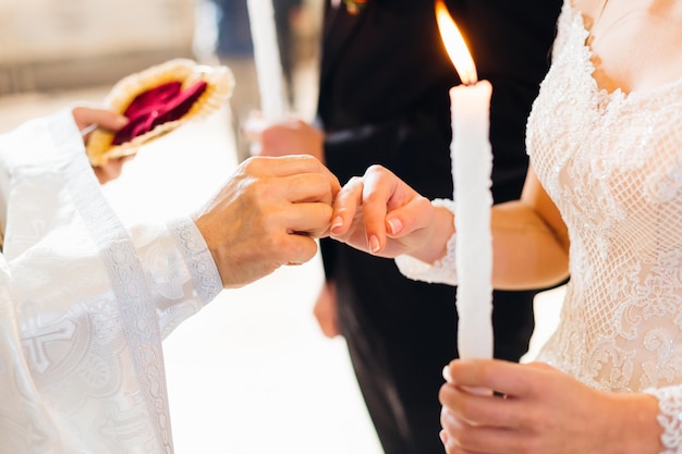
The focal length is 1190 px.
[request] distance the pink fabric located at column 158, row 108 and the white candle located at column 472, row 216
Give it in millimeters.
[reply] ~586 millimeters
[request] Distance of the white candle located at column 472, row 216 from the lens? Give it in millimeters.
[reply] ~813 millimeters
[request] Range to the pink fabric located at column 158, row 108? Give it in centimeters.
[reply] ~130.8 centimeters
